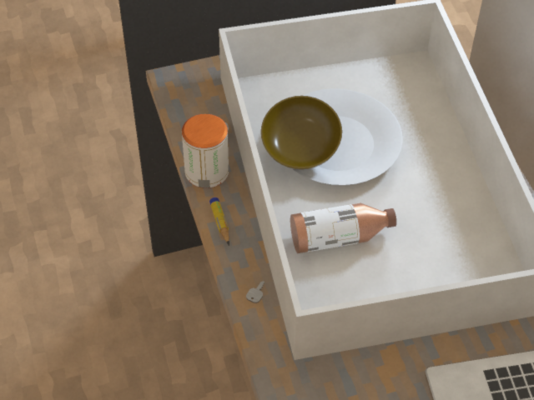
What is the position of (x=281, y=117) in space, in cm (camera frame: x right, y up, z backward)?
(2.5, 14.0, -180.2)

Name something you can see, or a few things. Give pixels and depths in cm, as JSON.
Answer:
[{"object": "bottle", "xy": [338, 226], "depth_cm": 165.0}, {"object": "bowl", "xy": [301, 132], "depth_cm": 180.2}]

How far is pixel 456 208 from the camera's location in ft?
5.73

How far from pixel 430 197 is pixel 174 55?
66.7cm

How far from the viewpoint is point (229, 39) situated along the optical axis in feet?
6.08

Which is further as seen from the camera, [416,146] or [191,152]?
[416,146]

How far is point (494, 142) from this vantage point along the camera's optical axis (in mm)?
1710

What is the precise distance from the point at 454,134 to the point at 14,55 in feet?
5.49

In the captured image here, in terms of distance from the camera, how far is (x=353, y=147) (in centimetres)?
182.3

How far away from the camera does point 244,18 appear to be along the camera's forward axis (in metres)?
2.13

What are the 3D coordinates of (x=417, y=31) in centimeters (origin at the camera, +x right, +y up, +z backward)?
(27.5, 30.9, -193.4)

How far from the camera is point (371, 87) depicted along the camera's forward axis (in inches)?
75.53

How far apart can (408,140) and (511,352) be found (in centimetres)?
43.7

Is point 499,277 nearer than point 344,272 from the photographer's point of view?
Yes

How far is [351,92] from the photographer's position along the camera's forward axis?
187.7 cm

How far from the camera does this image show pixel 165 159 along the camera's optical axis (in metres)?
2.38

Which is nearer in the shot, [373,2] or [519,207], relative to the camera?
[519,207]

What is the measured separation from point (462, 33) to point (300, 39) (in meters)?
1.40
